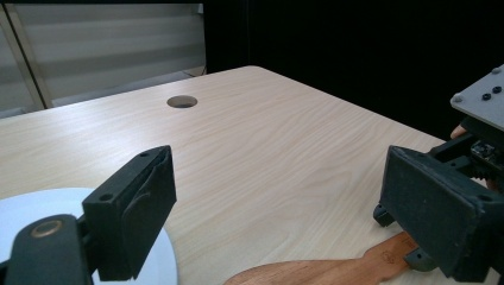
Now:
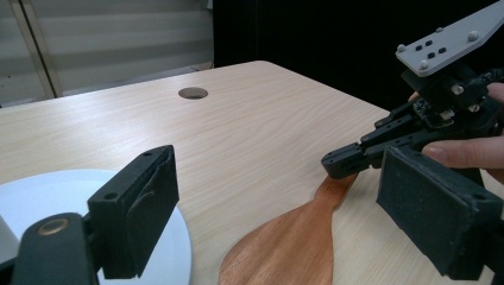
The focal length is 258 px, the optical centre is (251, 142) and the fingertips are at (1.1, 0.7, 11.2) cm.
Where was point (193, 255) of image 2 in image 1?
[179, 279]
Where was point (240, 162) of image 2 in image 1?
[231, 173]
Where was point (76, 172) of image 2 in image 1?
[55, 192]
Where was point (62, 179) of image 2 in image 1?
[40, 200]
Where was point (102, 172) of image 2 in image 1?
[84, 191]
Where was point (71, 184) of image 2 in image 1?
[50, 206]
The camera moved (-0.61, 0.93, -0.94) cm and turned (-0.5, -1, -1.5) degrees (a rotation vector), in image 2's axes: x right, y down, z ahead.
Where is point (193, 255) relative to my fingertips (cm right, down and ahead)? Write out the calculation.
In image 1: (179, 279)
Lens distortion: small
Corrected for the turn = (179, 279) rotated by (0.5, 1, 1.5) degrees = (181, 274)
Parallax in y = 274 - 255 = 19 px
Pixels from centre = 274 - 142 = 132 px
Depth = (focal length * move down - pixels from centre * move ahead) / parallax = (258 * 0.93 - 132 * (-0.94)) / 19 = (239.94 - (-124.08)) / 19 = 364.02 / 19 = 19.2 cm
Right of the camera = (x - centre x) * depth / focal length = (193 - 251) * 19.2 / 258 = -4.3 cm
Down from the camera = (y - centre y) * depth / focal length = (255 - 142) * 19.2 / 258 = 8.4 cm
Offset = (right, down, depth) - fingertips = (-4.3, 8.4, 19.2) - (1.1, 0.7, 11.2) = (-5.4, 7.7, 8.0) cm
Between the fingers? no
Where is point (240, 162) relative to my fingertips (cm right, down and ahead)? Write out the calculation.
In image 1: (231, 173)
Lens distortion: small
Corrected for the turn = (231, 173) rotated by (0.5, 1, 1.5) degrees = (235, 170)
Parallax in y = 170 - 162 = 8 px, too small to triangulate
Estimated depth ~ 29.5 cm
Right of the camera = (x - centre x) * depth / focal length = (240 - 251) * 29.5 / 258 = -1.3 cm
Down from the camera = (y - centre y) * depth / focal length = (162 - 142) * 29.5 / 258 = 2.3 cm
Offset = (right, down, depth) - fingertips = (-1.3, 2.3, 29.5) - (1.1, 0.7, 11.2) = (-2.4, 1.6, 18.3) cm
Between the fingers? no
